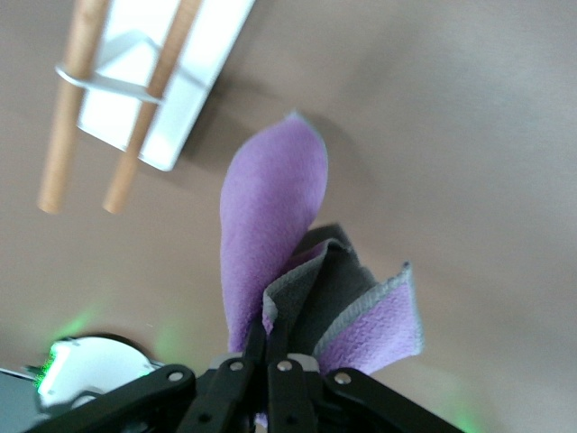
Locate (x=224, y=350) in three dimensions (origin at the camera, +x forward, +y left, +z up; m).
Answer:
(0.610, 0.118, -0.228)

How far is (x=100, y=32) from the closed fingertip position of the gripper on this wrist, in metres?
0.202

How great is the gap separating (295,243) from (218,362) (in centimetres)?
7.4

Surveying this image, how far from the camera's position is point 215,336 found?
585 millimetres

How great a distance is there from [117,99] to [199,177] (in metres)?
0.113

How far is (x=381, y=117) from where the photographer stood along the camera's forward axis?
35.4 cm

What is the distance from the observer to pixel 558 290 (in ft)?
1.614

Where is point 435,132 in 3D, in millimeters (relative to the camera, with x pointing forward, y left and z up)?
(361, -150, 91)

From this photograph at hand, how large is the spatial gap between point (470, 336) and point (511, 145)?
337 mm

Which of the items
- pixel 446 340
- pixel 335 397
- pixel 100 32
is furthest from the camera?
pixel 446 340

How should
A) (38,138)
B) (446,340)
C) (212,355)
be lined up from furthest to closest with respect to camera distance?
(212,355), (446,340), (38,138)

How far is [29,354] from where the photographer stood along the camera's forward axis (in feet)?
2.092

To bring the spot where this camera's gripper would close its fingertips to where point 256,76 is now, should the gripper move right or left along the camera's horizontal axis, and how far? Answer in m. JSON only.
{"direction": "left", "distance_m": 0.023}

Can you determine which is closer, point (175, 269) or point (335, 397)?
point (335, 397)

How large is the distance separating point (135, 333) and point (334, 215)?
407 mm

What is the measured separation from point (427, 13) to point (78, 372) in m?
0.675

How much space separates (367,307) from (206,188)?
30.4cm

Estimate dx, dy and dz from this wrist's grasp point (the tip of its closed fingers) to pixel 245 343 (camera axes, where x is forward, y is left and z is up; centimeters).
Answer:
(-2.4, 0.8, 1.3)

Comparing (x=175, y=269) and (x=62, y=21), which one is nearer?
(x=62, y=21)

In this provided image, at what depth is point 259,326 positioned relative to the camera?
15.2 centimetres

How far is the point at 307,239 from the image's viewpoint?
0.633ft

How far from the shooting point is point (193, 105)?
349mm

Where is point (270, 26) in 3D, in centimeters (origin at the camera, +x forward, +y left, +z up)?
(30.8, 1.8, 17.2)

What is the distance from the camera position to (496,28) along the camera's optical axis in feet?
0.994

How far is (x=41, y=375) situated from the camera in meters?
0.680

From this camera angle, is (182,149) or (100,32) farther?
(182,149)

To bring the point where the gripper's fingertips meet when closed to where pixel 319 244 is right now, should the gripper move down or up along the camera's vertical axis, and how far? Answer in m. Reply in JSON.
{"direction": "up", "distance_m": 0.050}
